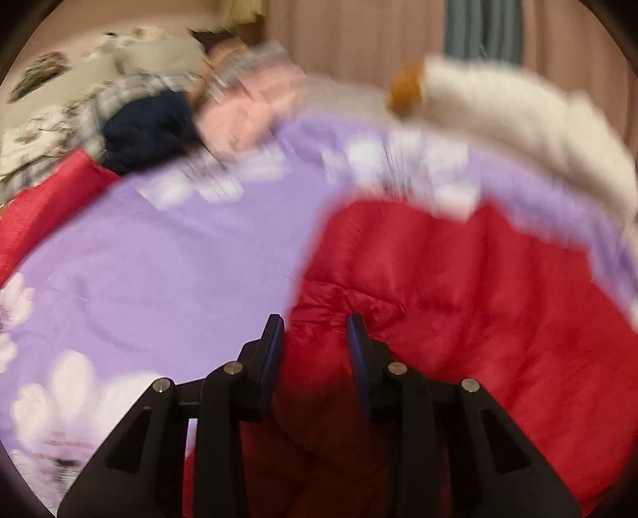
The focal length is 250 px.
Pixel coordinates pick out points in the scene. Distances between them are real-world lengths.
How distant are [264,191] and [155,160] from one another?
0.21 m

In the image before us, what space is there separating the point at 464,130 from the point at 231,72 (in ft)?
1.43

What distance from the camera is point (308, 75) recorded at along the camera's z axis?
0.97 metres

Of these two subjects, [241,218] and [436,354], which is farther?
[241,218]

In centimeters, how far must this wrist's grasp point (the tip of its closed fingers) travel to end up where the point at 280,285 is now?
5.7

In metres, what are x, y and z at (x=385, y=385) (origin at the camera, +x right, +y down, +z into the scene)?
(0.021, 0.039, 0.069)

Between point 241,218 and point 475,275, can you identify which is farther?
point 241,218

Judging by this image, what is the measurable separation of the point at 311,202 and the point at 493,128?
1.051 feet

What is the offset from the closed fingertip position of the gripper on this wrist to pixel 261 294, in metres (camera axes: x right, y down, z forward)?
(-0.041, -0.012, 0.040)

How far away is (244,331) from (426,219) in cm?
14.7

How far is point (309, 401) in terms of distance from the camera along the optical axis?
0.09 m

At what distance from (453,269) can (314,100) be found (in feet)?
2.23

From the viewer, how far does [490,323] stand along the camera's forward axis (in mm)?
114

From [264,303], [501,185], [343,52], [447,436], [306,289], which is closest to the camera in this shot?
[447,436]

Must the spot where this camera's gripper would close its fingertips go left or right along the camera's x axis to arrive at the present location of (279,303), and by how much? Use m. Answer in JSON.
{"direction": "left", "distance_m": 0.027}

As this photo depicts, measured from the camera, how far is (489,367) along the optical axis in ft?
0.32

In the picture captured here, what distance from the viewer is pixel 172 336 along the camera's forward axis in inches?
5.51

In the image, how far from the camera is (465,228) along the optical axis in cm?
15.9

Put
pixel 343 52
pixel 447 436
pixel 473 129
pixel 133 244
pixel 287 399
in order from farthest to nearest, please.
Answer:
pixel 343 52
pixel 473 129
pixel 133 244
pixel 287 399
pixel 447 436

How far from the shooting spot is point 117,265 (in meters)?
0.19

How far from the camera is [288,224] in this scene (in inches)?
9.20

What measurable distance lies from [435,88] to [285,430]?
45.1 centimetres

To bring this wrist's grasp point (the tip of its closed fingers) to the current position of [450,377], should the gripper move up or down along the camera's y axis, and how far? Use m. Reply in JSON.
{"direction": "down", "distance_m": 0.022}

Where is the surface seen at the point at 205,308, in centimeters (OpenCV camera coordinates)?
(-8.0, 3.3, 15.9)

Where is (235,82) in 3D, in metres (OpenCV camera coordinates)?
(-0.155, -0.332, 0.347)

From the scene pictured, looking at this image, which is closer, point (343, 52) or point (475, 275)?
point (475, 275)

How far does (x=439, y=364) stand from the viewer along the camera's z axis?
104 mm
